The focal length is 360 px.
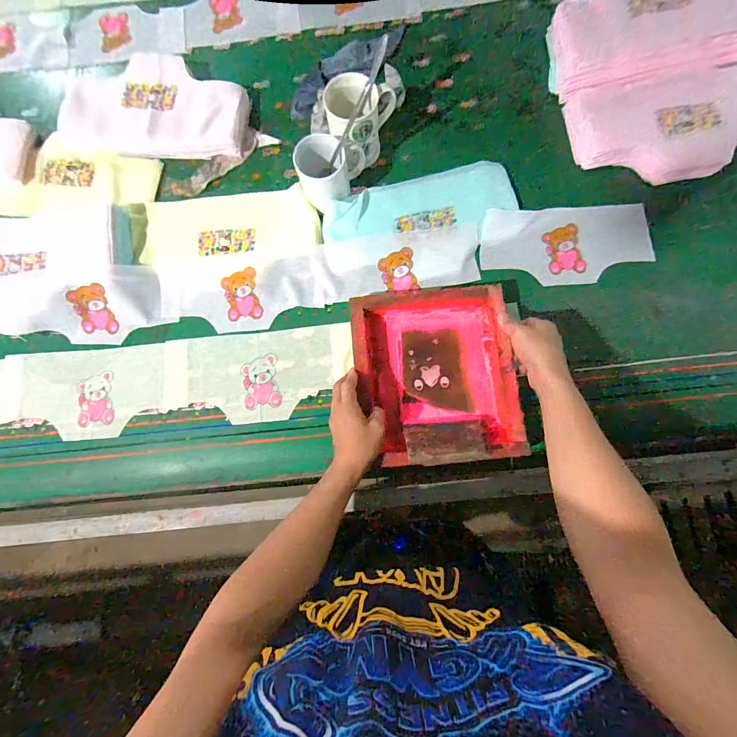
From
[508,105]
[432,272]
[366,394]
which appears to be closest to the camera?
[366,394]

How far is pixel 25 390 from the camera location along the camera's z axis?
0.611m

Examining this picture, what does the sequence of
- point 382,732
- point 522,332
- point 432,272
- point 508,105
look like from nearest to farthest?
point 382,732, point 522,332, point 432,272, point 508,105

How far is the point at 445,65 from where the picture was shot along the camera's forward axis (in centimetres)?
67.3

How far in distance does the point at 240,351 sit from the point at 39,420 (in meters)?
0.347

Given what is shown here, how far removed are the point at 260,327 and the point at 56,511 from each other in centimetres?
40.7

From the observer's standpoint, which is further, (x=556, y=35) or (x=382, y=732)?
(x=556, y=35)

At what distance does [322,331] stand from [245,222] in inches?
9.49

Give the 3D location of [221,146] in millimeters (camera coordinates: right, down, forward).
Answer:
(-264, -400, 649)

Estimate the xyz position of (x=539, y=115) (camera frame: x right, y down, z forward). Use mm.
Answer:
(310, -458, 653)

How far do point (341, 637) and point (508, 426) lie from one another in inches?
13.88

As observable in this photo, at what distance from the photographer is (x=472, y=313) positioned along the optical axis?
59.6 centimetres

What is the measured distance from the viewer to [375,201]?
2.015 feet

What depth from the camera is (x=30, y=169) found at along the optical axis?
65.7 cm

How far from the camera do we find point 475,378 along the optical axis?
584mm

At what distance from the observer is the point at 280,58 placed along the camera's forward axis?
0.695m

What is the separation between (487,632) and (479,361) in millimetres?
369

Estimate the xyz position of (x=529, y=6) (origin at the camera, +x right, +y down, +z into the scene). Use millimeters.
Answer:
(301, -678, 675)

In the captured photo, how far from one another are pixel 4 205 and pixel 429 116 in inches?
31.40

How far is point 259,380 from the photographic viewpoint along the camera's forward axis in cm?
59.7

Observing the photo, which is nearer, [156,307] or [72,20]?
[156,307]

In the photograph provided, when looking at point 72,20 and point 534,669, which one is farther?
point 72,20

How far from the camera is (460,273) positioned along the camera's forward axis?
60.6cm
